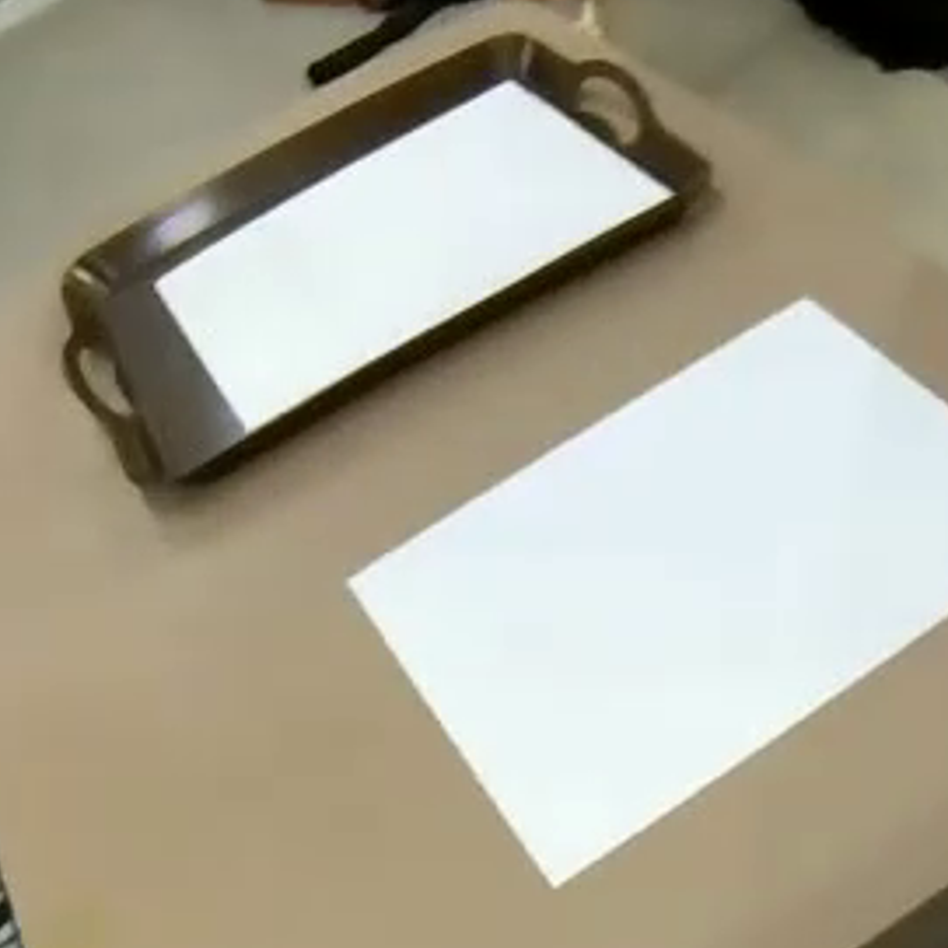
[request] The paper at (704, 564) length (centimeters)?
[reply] 29.2 cm.
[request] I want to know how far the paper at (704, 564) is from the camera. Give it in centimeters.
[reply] 58.9 cm.
